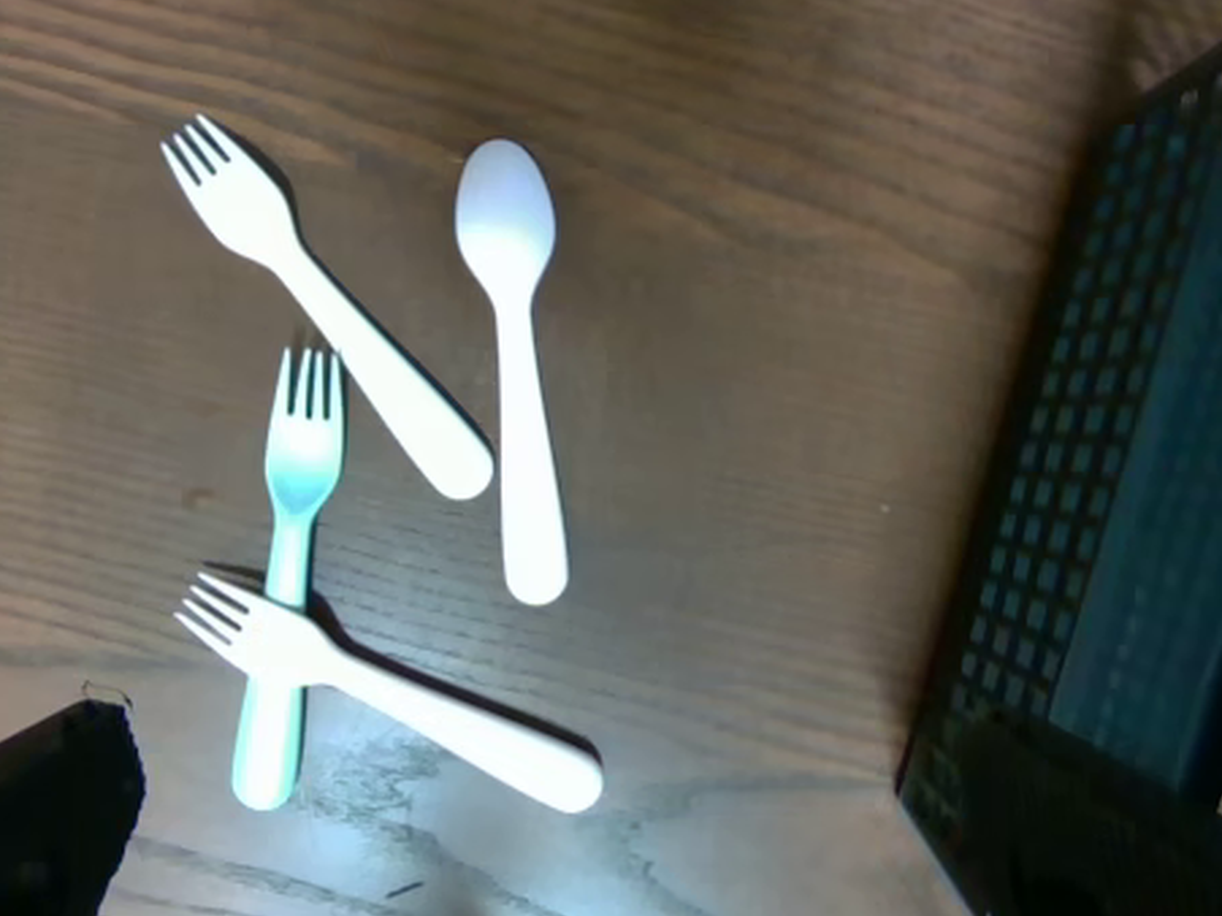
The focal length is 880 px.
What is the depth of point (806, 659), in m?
0.32
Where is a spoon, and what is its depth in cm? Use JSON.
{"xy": [508, 231], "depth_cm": 30.1}
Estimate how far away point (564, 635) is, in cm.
31.4
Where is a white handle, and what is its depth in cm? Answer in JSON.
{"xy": [548, 768], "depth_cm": 31.2}
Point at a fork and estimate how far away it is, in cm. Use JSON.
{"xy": [237, 196], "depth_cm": 29.6}
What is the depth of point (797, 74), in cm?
30.9
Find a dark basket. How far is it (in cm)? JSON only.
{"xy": [1169, 627], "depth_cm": 31.8}
